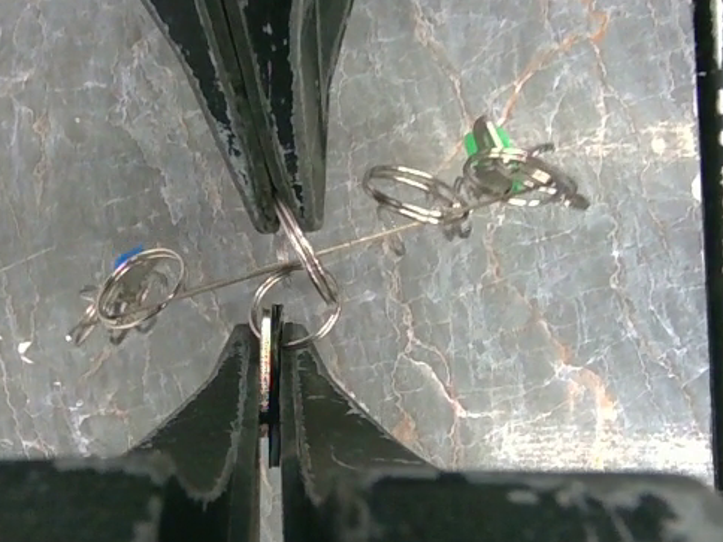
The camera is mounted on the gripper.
> I'd like the distance from the camera to the surface at x=153, y=5. Report lengths in cm. A rough figure will do. Digits only.
9
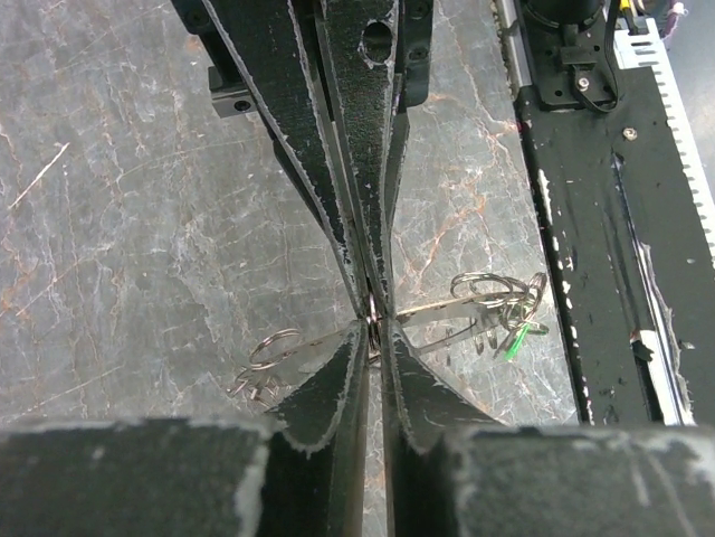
> I'd like the distance from the camera to the surface at x=608, y=187. Report lengths in cm. A rough figure will do. Digits only.
36
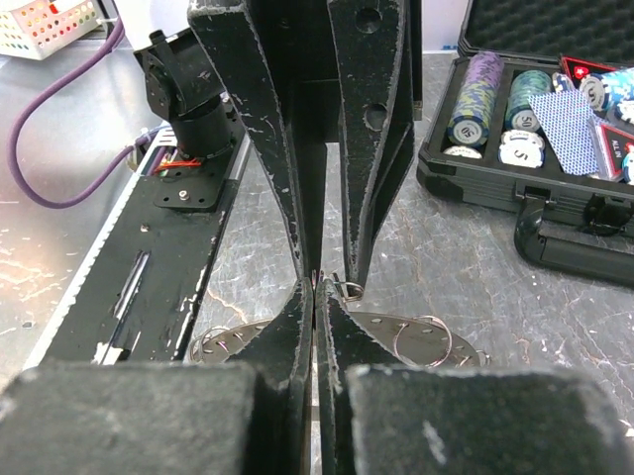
> I'd like the distance from the camera to the surface at x=580, y=208. Report lengths in cm. A rough figure will do. Digits only.
36
